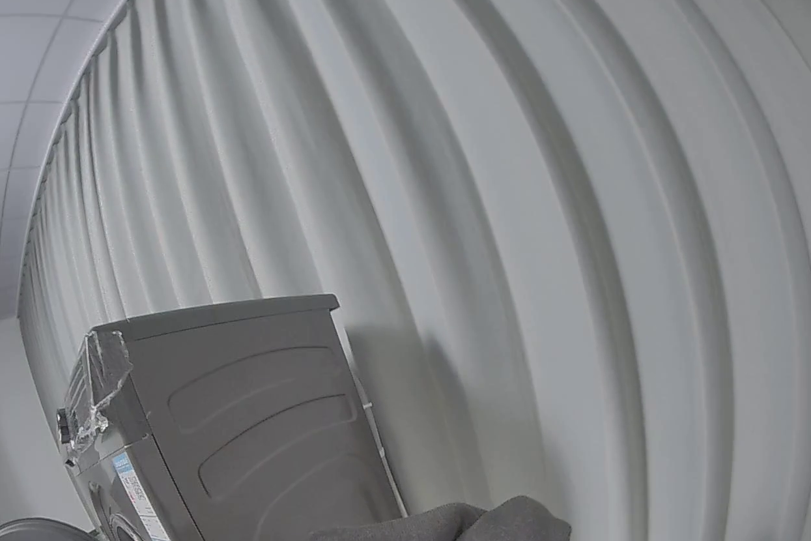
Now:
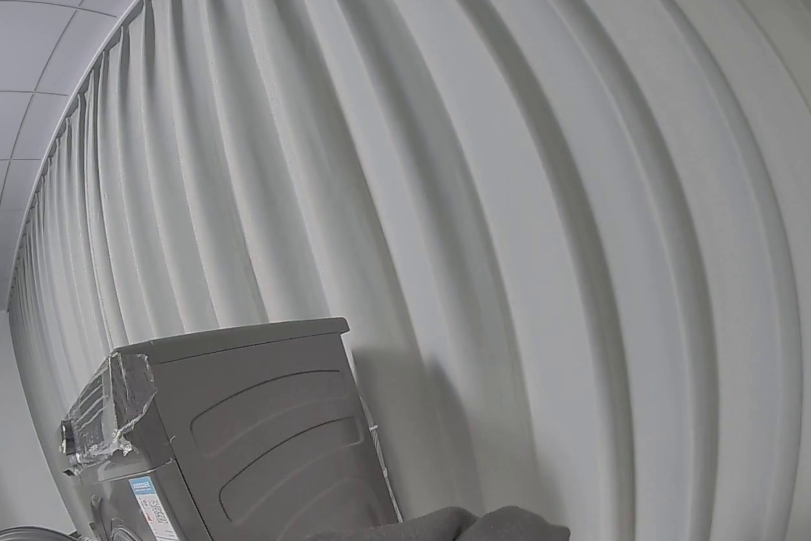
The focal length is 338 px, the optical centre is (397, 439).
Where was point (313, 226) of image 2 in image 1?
[303, 207]
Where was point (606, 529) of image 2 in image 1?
[616, 508]
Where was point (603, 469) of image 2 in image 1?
[611, 444]
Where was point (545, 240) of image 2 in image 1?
[538, 204]
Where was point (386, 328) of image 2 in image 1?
[381, 307]
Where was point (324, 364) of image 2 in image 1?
[313, 340]
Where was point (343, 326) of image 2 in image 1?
[333, 302]
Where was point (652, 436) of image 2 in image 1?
[662, 408]
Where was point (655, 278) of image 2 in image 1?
[657, 238]
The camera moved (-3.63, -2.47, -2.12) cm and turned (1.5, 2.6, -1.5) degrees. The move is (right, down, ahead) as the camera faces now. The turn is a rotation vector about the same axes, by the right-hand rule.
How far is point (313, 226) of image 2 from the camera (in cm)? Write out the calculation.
Same point in image 1: (303, 207)
Lens distortion: too large to triangulate
Depth by eye ≈ 68.2 cm
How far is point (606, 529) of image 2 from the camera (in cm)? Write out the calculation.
Same point in image 1: (616, 508)
Lens distortion: too large to triangulate
Depth by eye ≈ 63.9 cm
